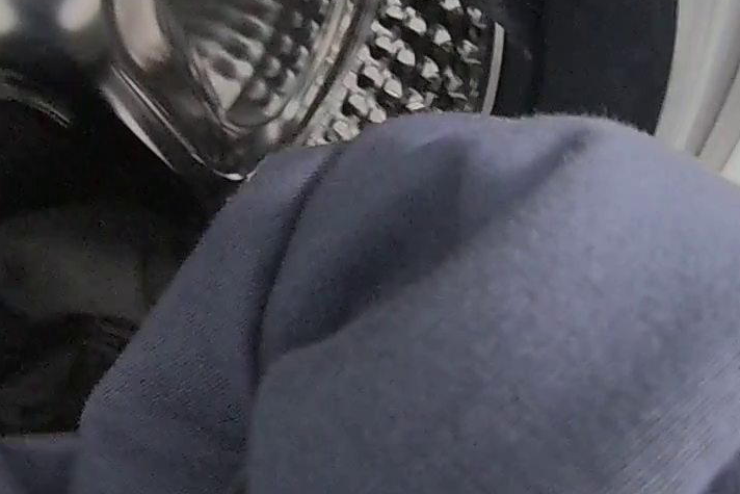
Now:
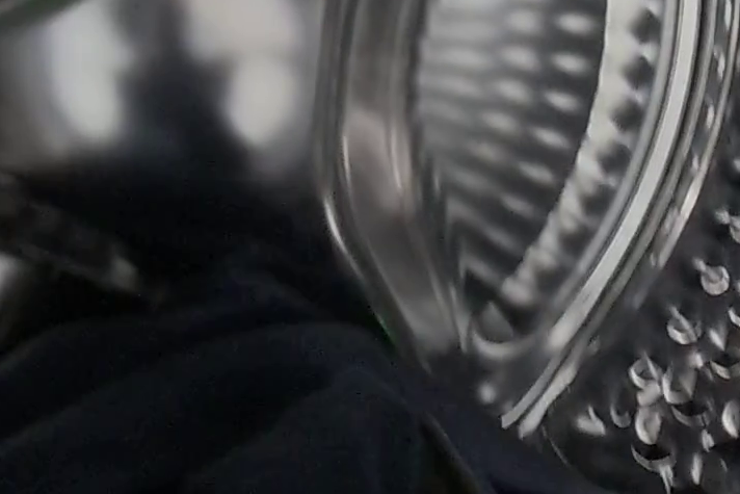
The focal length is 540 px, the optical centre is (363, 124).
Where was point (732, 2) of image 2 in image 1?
out of view
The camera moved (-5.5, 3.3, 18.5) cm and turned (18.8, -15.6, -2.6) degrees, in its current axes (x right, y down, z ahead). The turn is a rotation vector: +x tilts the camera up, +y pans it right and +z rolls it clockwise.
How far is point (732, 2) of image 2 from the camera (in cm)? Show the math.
Match in image 1: out of view, so can't triangulate
Estimated depth ~ 23.8 cm
